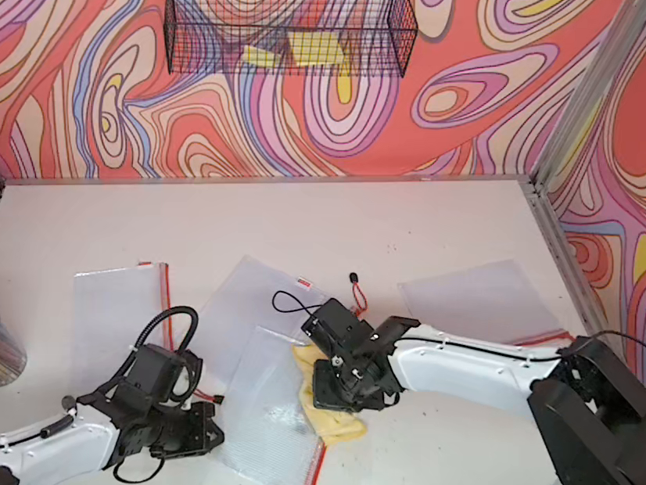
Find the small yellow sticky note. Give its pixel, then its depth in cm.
(263, 56), 83.9 cm
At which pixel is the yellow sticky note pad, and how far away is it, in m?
(310, 46), 0.915 m
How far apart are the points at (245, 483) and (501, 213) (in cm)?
76.1
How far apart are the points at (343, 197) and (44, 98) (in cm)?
65.0
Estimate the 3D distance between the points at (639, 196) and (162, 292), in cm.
83.7
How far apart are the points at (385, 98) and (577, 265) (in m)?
0.509
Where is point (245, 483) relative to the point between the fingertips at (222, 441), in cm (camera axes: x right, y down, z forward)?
3.4, 5.1, -2.9
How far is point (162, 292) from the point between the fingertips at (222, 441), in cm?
29.8
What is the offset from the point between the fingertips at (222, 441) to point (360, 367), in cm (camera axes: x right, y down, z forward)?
16.6, -16.0, -20.5
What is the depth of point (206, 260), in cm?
109.5
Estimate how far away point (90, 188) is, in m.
1.266
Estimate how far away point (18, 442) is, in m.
0.516
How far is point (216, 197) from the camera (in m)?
1.248
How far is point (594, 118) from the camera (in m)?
1.099
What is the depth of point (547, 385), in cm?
48.7
